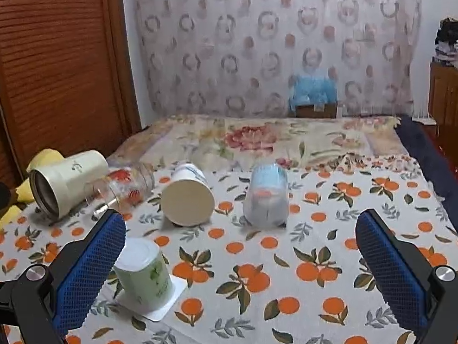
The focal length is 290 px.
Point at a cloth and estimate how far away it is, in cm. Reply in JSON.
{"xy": [243, 12], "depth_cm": 208.3}
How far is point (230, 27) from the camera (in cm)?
214.0
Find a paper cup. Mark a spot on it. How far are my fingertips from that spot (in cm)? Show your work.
Where the fingertips would meet: at (242, 212), depth: about 12.9 cm
Paper cup: at (186, 200), depth: about 36.1 cm
Forward = object depth - fingertip depth = 36.1 - 12.9 = 23.2 cm
Right of the fingertips: about -7.1 cm
Down from the fingertips: about 5.1 cm
Distance = sqrt(forward^2 + right^2 + down^2) = sqrt(23.2^2 + (-7.1)^2 + 5.1^2) = 24.8 cm
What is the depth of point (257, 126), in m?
1.512
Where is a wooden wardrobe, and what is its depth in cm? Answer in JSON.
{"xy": [1, 54], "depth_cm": 69.5}
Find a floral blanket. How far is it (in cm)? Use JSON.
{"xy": [214, 144], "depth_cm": 135.2}
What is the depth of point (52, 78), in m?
0.967
